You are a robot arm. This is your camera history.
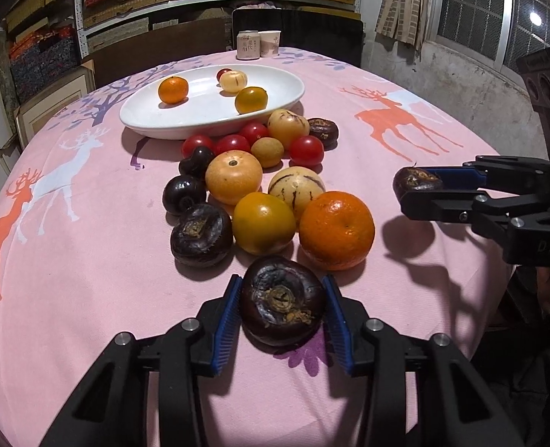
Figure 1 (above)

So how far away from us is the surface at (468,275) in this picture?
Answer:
Roughly 12.5cm.
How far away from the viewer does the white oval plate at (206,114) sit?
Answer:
Depth: 26.3cm.
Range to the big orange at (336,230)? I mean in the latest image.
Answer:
Estimated at 11.6cm.
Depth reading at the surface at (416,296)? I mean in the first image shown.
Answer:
Somewhere near 12.2cm.
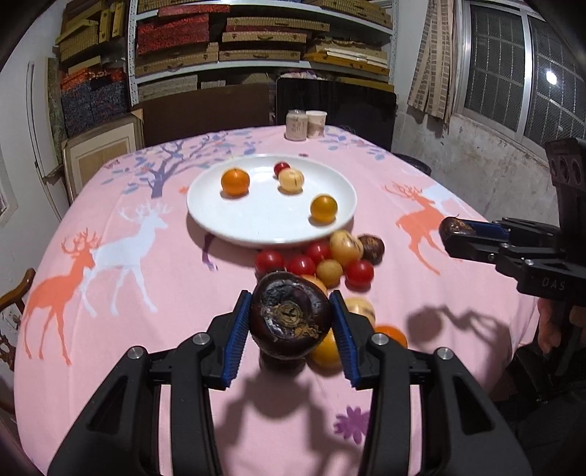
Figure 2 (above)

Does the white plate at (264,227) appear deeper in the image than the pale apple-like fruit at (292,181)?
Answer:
Nope
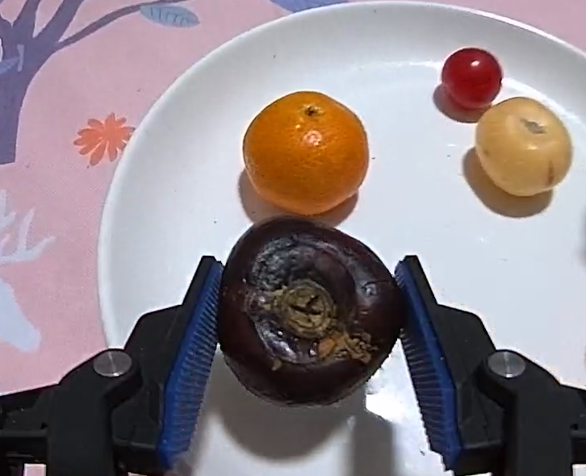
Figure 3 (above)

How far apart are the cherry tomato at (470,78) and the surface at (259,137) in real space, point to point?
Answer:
Just about 10.8cm.
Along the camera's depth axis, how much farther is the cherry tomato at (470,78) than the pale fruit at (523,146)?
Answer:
Close to 3.4cm.
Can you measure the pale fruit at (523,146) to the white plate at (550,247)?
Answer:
Just about 4.6cm.
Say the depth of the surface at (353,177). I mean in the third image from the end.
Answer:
19.8cm, roughly.
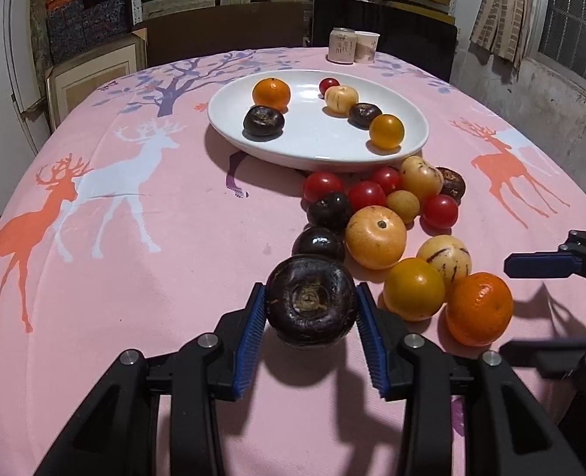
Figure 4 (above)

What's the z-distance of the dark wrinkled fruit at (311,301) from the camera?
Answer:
10.7cm from the camera.
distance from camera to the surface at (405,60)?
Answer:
Approximately 124.2cm.
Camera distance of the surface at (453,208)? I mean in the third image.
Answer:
Maybe 20.1cm.
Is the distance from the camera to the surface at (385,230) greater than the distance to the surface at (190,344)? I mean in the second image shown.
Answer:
Yep
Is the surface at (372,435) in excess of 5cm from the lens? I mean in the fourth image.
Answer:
Yep
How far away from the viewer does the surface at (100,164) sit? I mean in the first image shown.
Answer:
The surface at (100,164) sits about 21.1cm away.
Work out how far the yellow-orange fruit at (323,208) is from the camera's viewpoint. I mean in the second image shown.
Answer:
29.0cm from the camera.
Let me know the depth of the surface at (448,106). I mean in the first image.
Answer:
It's roughly 102.5cm from the lens.
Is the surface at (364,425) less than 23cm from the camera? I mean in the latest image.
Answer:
Yep
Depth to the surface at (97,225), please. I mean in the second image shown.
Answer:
Looks like 28.7cm.
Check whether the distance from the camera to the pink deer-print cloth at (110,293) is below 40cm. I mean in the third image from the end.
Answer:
Yep
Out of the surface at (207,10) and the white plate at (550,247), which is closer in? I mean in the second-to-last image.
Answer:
The white plate at (550,247), by the look of it.
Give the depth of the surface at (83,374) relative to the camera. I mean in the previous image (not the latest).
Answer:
Its depth is about 7.9cm.
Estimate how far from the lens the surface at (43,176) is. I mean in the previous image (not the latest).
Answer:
Close to 21.6cm.
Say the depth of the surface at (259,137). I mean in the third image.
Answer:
About 17.4cm.
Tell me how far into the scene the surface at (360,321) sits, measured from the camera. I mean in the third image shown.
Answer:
Roughly 10.7cm.
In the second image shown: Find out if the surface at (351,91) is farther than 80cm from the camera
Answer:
Yep
